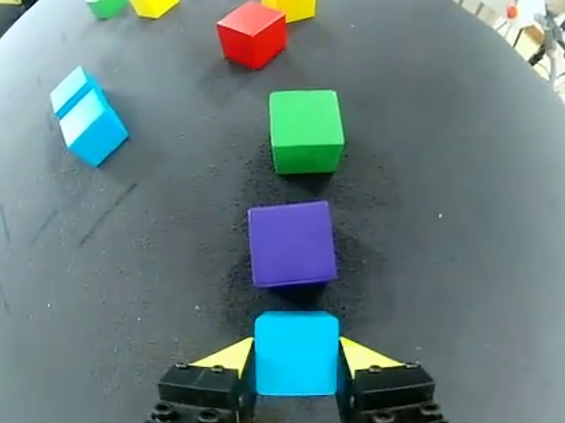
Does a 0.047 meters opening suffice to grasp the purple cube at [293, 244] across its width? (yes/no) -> Yes
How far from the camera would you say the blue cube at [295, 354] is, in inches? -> 3.9 inches
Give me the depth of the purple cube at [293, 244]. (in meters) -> 0.101 meters
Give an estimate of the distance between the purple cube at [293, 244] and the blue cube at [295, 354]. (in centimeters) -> 4.1 centimeters
